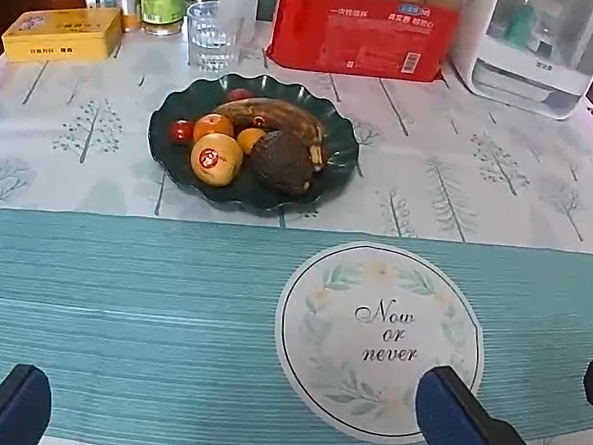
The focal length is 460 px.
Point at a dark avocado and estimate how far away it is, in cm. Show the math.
Position in the image: (282, 165)
Opposite edges: (252, 147), (312, 175)
Size in pixels = √((312 − 252)² + (175 − 147)²) = 66 px
Real size ≈ 6.6 cm
Depth = focal length × real size / size in pixels = 460 × 6.6 / 66 = 46.0 cm
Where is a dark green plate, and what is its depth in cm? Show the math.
Position in the image: (199, 98)
Opposite edges: (151, 120), (356, 163)
Size in pixels = √((356 − 151)² + (163 − 120)²) = 209 px
Real size ≈ 24.3 cm
Depth = focal length × real size / size in pixels = 460 × 24.3 / 209 = 53.5 cm
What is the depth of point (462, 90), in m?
0.683
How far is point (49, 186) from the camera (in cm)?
48.1
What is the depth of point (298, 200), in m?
0.466
